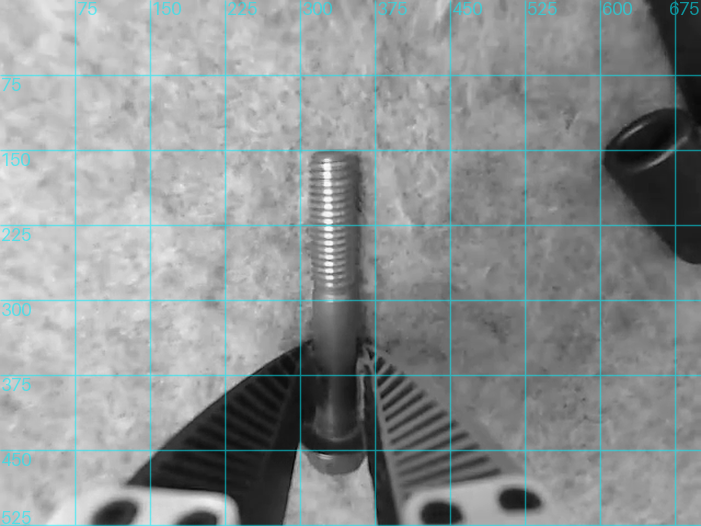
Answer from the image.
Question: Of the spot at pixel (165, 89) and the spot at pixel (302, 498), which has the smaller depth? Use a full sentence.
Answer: The spot at pixel (165, 89) and the spot at pixel (302, 498) differ in depth, and the closer of them is the spot at pixel (165, 89).

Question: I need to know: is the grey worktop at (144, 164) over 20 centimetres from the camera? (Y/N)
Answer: N

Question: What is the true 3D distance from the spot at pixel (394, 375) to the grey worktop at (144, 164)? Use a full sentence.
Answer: The actual distance between the spot at pixel (394, 375) and the grey worktop at (144, 164) is close to 6.8 centimetres.

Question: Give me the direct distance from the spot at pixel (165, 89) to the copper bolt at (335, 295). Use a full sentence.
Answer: Measured in 3D, the distance from the spot at pixel (165, 89) to the copper bolt at (335, 295) is 5.3 centimetres.

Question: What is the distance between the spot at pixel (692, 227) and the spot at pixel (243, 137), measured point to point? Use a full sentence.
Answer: Measured point to point, the spot at pixel (692, 227) and the spot at pixel (243, 137) are 9.8 centimetres apart.

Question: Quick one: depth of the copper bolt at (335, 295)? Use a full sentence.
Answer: The camera depth at the copper bolt at (335, 295) is 10.9 centimetres.

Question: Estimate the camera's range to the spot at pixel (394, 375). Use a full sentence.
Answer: From the look of it, the spot at pixel (394, 375) is 10.5 centimetres from the camera.

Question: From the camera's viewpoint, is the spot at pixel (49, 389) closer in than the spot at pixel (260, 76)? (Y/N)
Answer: N

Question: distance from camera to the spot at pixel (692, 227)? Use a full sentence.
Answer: The spot at pixel (692, 227) appears at a camera distance of 10.8 centimetres.

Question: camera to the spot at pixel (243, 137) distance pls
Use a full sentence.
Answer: The camera sees the spot at pixel (243, 137) at a depth of 10.0 centimetres.

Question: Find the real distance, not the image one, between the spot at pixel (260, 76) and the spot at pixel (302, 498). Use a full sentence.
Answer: The real-world distance between the spot at pixel (260, 76) and the spot at pixel (302, 498) is approximately 11.7 centimetres.

